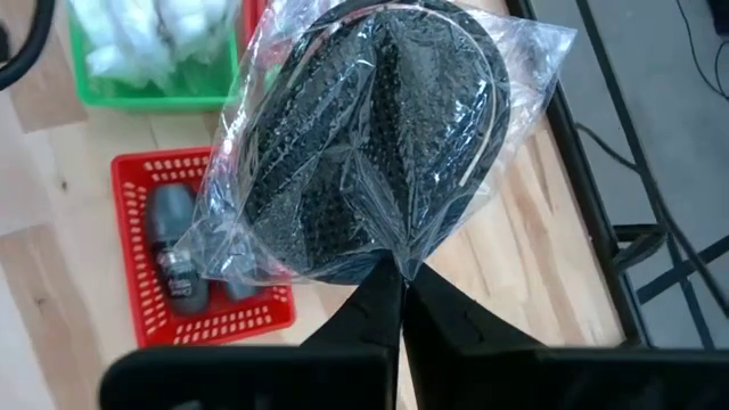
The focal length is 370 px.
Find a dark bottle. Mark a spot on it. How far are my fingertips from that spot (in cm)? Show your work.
Where the fingertips would meet: at (400, 269), depth ≈ 10.9 cm
Dark bottle: at (171, 206), depth ≈ 29.0 cm
Forward = object depth − fingertip depth = 29.0 − 10.9 = 18.1 cm
Right of the fingertips ≈ -16.3 cm
Down from the fingertips ≈ -1.8 cm
Distance = √(forward² + right² + down²) = √(18.1² + (-16.3)² + (-1.8)²) = 24.4 cm
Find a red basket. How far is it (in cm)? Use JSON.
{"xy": [234, 320], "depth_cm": 30.8}
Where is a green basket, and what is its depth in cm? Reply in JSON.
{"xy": [211, 75], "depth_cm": 34.4}
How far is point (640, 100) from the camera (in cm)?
186.2
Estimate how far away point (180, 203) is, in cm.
29.3
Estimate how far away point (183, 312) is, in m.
0.305
